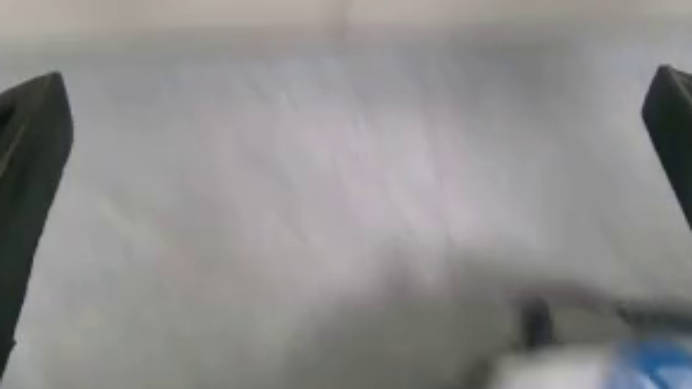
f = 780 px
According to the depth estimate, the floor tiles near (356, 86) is 90.2 cm from the camera.
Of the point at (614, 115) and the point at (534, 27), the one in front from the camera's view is the point at (534, 27).
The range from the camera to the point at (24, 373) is 75.4 cm.
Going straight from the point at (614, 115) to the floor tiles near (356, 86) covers 31.8 cm.
